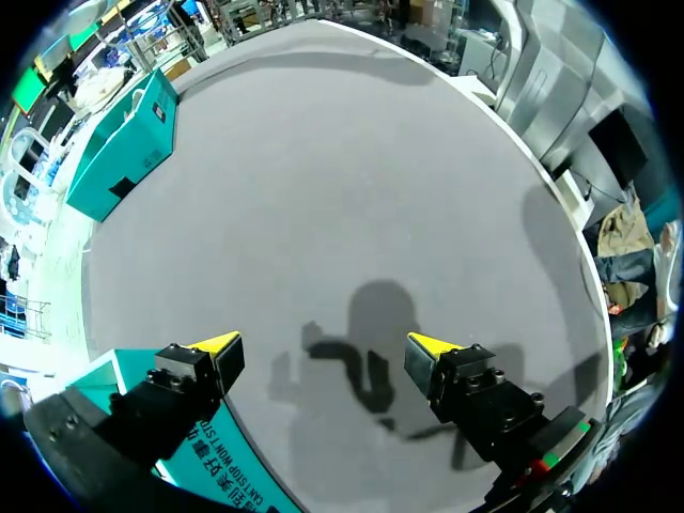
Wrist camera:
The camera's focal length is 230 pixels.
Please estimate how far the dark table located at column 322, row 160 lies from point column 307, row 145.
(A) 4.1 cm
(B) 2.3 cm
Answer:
A
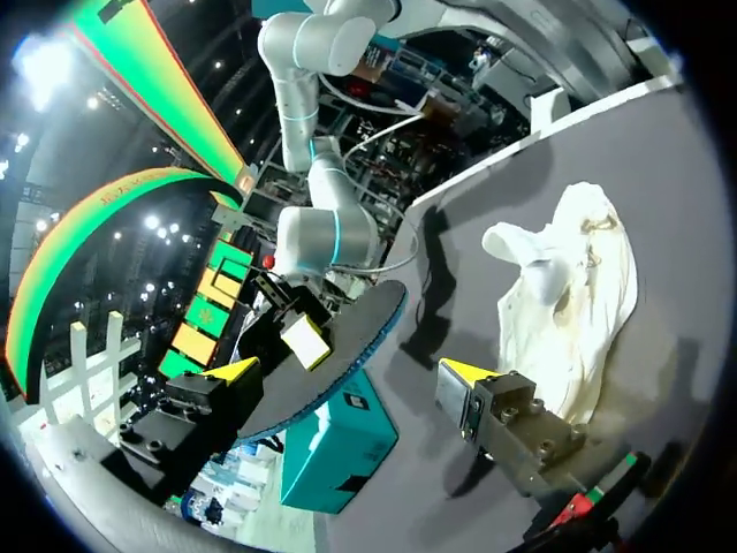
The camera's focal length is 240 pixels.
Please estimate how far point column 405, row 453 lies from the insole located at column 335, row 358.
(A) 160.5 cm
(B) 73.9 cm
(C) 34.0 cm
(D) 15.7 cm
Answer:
C
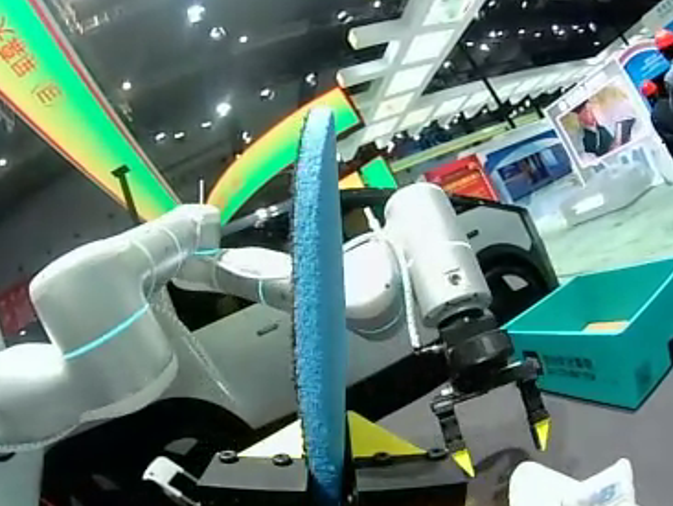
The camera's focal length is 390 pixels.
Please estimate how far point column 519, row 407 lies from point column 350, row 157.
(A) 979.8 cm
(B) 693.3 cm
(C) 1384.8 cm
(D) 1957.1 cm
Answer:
B
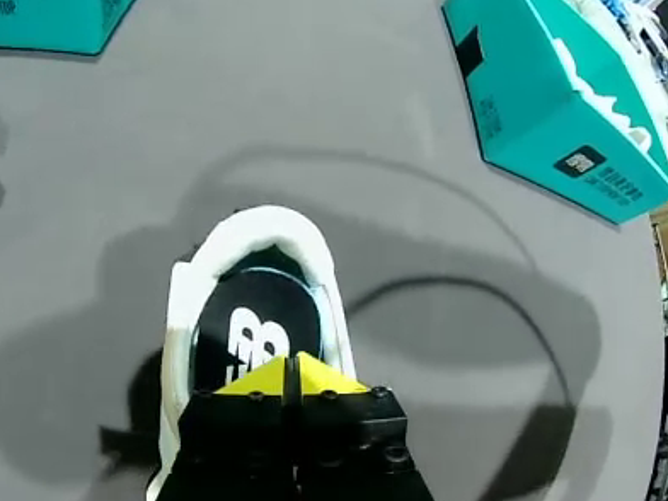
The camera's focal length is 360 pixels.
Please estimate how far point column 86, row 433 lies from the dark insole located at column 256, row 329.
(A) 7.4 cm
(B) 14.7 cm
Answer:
B
